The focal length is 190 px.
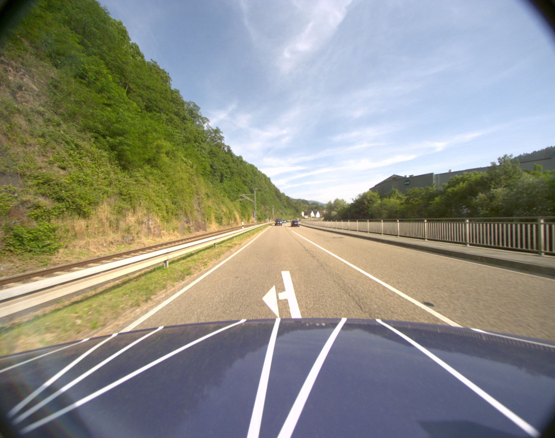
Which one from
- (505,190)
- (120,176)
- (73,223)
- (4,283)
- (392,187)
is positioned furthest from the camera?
(392,187)

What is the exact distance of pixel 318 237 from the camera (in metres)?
16.8

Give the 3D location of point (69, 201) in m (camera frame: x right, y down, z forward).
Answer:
(-11.18, -1.06, 10.41)

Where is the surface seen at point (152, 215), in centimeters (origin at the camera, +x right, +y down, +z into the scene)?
(-1102, -47, 1710)

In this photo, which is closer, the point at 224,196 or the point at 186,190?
the point at 186,190

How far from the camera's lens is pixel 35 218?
9.07 m

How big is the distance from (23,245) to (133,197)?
7969mm

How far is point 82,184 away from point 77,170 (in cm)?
98

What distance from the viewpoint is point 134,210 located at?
1591 cm

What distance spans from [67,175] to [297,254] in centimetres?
1365

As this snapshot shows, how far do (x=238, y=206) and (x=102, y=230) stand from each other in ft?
163

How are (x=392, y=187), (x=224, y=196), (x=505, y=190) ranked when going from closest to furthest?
(x=505, y=190) < (x=224, y=196) < (x=392, y=187)

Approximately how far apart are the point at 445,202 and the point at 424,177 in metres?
35.2

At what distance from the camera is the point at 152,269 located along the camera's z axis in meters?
4.76

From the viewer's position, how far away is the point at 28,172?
928 centimetres

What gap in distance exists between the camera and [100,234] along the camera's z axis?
39.5 ft

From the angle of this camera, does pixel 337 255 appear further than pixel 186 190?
No

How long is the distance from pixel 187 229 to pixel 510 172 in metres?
43.3

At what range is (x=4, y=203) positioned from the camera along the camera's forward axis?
327 inches

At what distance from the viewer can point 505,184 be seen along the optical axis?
28173 mm

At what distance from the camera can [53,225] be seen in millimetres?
9613

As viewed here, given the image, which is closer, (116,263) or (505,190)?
(116,263)

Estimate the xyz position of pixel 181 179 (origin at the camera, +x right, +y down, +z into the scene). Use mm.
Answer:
(-11755, -4985, 23515)
